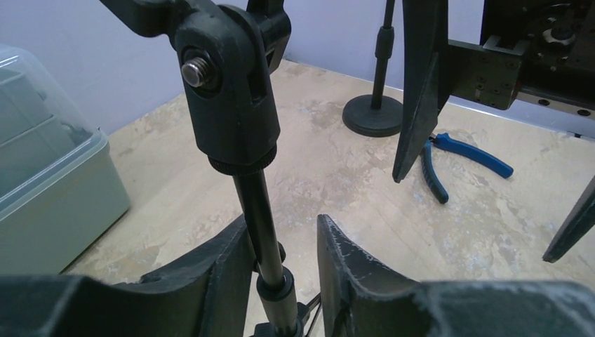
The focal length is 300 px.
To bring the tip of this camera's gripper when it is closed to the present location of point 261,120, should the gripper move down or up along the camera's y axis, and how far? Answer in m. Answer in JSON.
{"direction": "up", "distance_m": 0.038}

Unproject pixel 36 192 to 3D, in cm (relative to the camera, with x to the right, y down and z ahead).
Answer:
(-24.6, 2.1, 27.8)

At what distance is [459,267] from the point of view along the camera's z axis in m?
0.32

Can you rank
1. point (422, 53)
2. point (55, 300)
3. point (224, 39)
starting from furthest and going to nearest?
point (422, 53) > point (224, 39) > point (55, 300)

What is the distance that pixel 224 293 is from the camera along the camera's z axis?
8.2 centimetres

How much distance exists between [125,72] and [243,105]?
54.5cm

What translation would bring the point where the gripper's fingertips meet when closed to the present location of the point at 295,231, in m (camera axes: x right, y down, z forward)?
(0.001, 0.050, 0.218)

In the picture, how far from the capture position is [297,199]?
15.80 inches

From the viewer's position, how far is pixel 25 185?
0.899 feet

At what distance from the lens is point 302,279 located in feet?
1.05

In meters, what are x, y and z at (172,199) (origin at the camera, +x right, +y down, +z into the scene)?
(-0.175, 0.041, 0.412)

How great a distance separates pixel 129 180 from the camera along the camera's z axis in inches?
17.39

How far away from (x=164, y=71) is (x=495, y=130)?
0.59 m

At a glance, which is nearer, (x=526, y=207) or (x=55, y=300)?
(x=55, y=300)

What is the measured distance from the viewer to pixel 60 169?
0.974ft

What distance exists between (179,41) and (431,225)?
35.9 cm

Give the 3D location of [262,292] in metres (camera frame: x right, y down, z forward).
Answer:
(-0.019, 0.059, 0.146)

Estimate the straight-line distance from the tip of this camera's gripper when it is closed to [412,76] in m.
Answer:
0.11

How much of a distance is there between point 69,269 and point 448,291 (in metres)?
0.43

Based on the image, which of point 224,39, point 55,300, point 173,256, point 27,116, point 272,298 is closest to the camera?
point 55,300

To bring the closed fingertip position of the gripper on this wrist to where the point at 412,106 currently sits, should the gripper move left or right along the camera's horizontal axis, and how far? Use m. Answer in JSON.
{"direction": "right", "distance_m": 0.075}

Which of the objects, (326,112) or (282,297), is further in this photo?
(326,112)

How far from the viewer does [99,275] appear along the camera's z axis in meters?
0.34

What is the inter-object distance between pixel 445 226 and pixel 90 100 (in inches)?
22.02

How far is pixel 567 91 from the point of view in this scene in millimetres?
175

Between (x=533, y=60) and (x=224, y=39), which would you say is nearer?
(x=224, y=39)

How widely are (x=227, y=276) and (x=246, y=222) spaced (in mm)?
32
